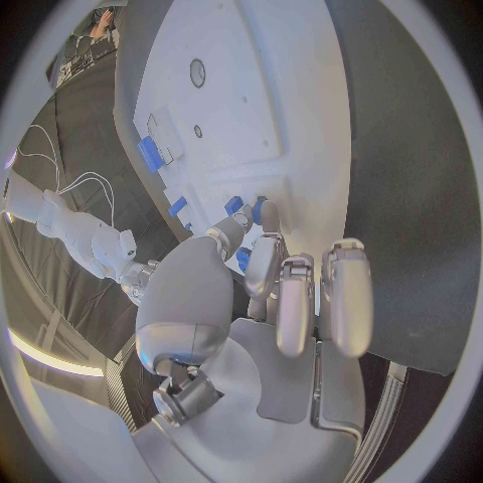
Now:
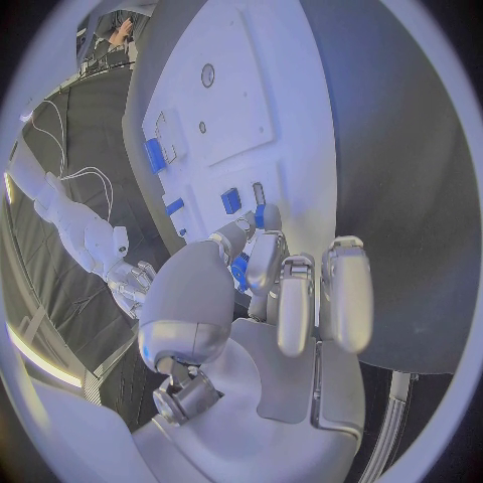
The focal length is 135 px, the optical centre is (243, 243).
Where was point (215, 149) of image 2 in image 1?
[215, 156]
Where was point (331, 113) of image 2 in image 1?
[349, 130]
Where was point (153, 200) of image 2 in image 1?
[155, 192]
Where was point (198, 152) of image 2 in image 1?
[196, 155]
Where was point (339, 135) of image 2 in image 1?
[355, 155]
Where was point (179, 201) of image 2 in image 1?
[182, 200]
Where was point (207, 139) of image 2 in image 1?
[205, 144]
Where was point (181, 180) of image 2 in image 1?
[182, 178]
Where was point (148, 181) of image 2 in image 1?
[148, 174]
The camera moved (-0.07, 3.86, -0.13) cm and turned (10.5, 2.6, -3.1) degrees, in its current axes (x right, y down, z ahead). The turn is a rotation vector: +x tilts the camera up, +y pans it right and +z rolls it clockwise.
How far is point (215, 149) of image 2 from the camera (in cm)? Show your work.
Same point in image 1: (215, 156)
Lens distortion: too large to triangulate
Depth by eye ~ 14.9 cm
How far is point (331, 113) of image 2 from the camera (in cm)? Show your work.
Same point in image 1: (349, 130)
Lens distortion: too large to triangulate
Depth by eye ~ 7.4 cm
